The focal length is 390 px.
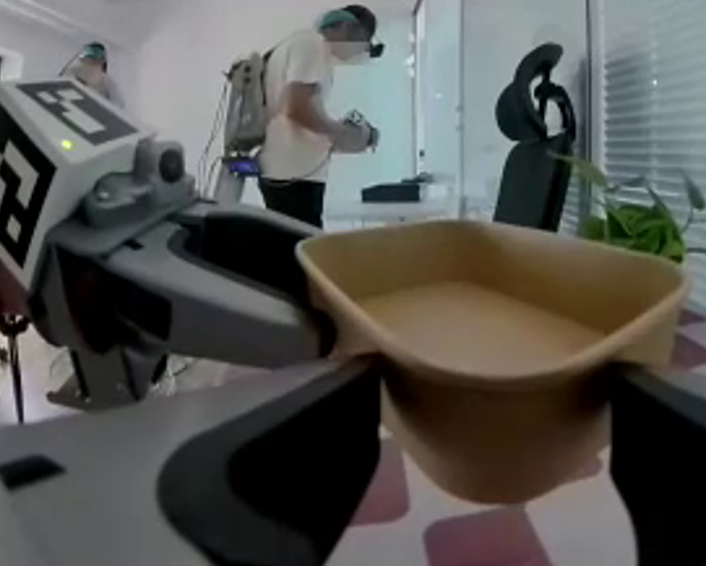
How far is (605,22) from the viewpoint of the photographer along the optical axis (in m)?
0.522

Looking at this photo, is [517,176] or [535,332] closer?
[535,332]

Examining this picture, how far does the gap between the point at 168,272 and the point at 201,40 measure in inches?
160.24

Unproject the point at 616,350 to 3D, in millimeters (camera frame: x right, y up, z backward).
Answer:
(61, -20, -83)

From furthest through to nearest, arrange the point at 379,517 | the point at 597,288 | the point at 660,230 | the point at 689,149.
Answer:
the point at 689,149, the point at 660,230, the point at 379,517, the point at 597,288

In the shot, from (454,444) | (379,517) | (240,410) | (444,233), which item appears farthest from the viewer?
(379,517)

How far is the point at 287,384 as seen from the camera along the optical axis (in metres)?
0.087

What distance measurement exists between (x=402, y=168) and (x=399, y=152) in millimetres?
147

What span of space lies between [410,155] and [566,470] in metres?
3.634

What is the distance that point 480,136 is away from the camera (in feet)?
4.644

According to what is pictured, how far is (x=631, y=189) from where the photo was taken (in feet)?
1.788

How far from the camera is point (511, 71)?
3.291 feet

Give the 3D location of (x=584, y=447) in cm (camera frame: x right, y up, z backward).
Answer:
(5.8, -4.8, -9.5)

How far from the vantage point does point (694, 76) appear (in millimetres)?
353

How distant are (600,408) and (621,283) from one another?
0.051 meters

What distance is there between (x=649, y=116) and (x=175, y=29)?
4130mm

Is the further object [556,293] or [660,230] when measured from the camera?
[660,230]

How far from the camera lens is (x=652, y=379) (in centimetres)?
6.7

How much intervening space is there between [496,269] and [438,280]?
0.083 feet

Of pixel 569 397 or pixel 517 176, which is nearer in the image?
pixel 569 397

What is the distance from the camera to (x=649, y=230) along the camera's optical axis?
342mm

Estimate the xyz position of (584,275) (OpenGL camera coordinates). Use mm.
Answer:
(81, -1, -126)

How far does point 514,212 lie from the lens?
2.176ft
